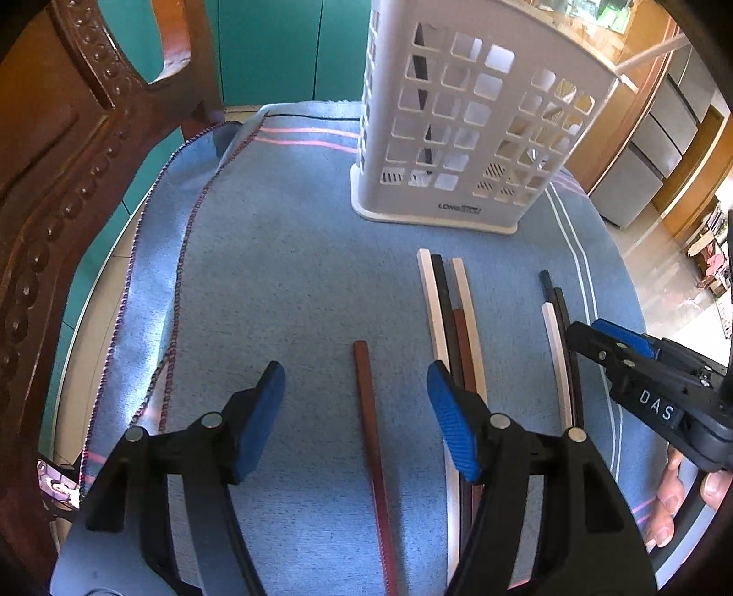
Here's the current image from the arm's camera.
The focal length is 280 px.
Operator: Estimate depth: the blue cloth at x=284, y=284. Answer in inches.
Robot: The depth is 5.7in.
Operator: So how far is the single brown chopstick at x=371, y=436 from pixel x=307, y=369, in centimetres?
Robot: Around 4.3cm.
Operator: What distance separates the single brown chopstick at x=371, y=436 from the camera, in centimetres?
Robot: Looks like 11.6cm.
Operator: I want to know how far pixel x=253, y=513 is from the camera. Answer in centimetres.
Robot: Roughly 8.8cm.
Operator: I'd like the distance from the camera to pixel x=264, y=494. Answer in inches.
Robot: I'd say 3.7in.
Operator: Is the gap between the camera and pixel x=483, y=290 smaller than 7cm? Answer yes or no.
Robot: No.
